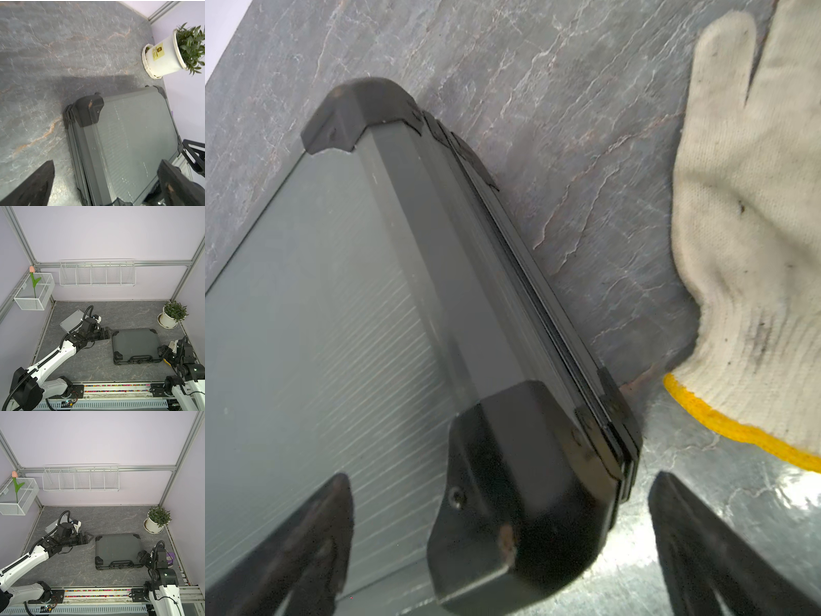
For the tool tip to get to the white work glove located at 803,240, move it 0.130 meters right, 0.043 meters up and 0.082 meters forward.
